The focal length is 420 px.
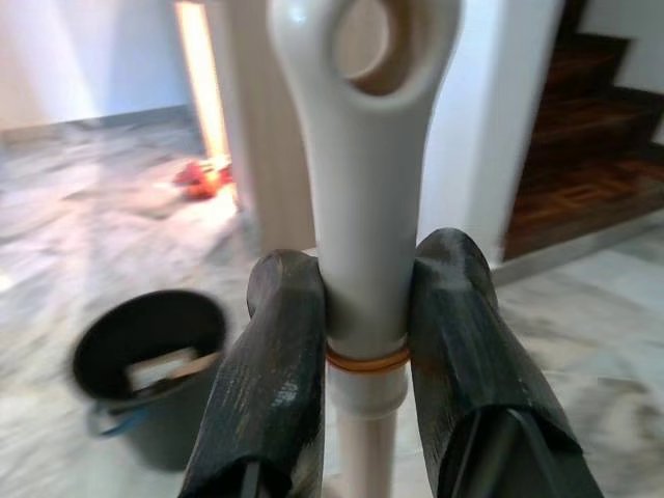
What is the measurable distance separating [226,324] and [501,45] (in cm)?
77.3

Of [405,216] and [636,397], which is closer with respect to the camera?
[405,216]

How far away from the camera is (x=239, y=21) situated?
3.347ft

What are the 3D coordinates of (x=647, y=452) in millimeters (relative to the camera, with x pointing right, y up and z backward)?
(622, -410, -851)

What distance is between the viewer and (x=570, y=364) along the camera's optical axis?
1024mm

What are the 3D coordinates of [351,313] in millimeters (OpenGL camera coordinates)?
(3, -14, -88)

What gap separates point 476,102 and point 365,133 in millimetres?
972

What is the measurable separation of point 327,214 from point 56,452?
1086 millimetres

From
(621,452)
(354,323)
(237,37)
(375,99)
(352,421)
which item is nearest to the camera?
(375,99)

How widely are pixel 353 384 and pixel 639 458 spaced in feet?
3.383

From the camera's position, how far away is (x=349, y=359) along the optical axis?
95mm

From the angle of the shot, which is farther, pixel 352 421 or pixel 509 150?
pixel 509 150

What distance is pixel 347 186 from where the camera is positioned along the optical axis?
0.072m

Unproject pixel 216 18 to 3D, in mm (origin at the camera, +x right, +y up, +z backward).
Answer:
(-315, 601, -1106)

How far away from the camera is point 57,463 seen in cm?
86.9

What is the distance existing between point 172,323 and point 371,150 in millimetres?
932

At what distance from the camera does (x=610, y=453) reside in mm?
850

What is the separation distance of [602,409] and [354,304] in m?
1.070

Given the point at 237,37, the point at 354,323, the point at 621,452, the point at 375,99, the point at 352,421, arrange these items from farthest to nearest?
1. the point at 237,37
2. the point at 621,452
3. the point at 352,421
4. the point at 354,323
5. the point at 375,99

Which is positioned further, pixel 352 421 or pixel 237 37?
pixel 237 37

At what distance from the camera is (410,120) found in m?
0.066

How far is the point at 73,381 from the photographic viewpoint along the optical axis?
2.341 ft

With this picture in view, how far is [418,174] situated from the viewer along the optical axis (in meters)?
0.077
